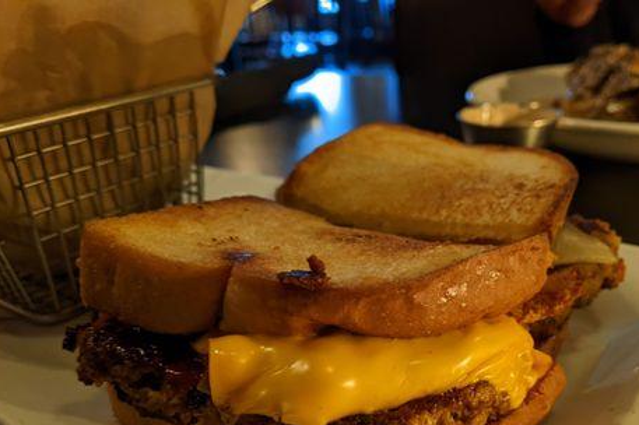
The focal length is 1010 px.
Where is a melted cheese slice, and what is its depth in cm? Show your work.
Position in the image: (365, 371)
Edges: (211, 382), (550, 359)
Size in the image = √((550 − 211)² + (382 − 359)²) = 340 px
True size ≈ 8.2 cm
Distance from the camera = focal length × true size / size in the image = 1010 × 8.2 / 340 = 24.4 cm
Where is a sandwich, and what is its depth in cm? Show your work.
Position in the image: (316, 347)
Edges: (69, 330), (559, 389)
Size in the image = √((559 − 69)² + (389 − 330)²) = 494 px
True size ≈ 12.4 cm
Distance from the camera = focal length × true size / size in the image = 1010 × 12.4 / 494 = 25.4 cm
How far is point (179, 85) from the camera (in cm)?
35.2
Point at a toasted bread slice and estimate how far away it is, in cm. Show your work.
Position in the image: (294, 273)
Edges: (80, 264), (541, 281)
Size in the image = √((541 − 80)² + (281 − 264)²) = 461 px
True size ≈ 12.0 cm
Distance from the camera = focal length × true size / size in the image = 1010 × 12.0 / 461 = 26.3 cm
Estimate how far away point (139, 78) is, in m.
0.338
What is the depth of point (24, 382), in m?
0.295
